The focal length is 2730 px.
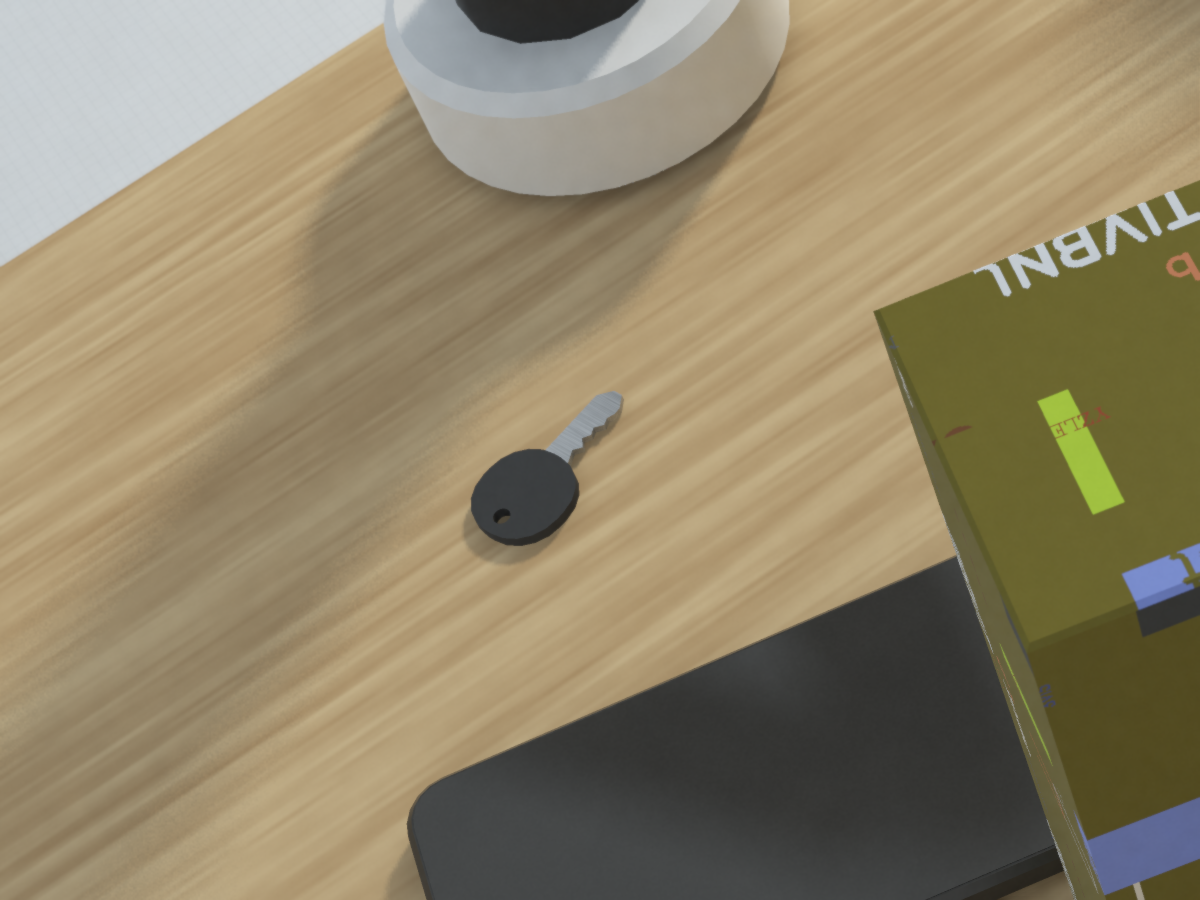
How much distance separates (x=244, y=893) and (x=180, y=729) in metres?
0.046

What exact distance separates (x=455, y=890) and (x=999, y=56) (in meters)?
0.238

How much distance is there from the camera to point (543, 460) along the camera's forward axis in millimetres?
598

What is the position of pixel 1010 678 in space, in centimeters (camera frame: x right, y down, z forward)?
(6.0, 3.3, 40.0)

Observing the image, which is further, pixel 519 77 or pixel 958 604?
pixel 519 77

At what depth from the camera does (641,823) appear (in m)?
0.529

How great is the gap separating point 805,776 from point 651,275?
5.79 inches

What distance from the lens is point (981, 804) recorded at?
510 mm

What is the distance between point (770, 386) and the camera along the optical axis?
59.6 cm

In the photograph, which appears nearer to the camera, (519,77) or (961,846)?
(961,846)

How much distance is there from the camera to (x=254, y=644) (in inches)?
23.43

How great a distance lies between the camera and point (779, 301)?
0.610 metres

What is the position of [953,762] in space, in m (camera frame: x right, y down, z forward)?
(0.067, 0.059, 0.517)

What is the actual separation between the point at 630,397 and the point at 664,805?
11.1 cm

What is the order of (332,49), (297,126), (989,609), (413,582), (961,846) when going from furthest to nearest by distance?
1. (332,49)
2. (297,126)
3. (413,582)
4. (961,846)
5. (989,609)

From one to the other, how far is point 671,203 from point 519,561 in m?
0.102

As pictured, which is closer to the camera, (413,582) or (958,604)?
(958,604)

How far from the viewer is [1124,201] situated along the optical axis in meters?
0.598

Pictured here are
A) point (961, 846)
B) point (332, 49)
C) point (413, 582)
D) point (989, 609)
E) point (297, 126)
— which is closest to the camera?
point (989, 609)

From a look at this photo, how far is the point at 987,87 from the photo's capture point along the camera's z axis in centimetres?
63.0

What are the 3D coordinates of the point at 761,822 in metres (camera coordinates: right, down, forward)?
(0.031, 0.071, 0.521)

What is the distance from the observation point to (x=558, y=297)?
2.068ft
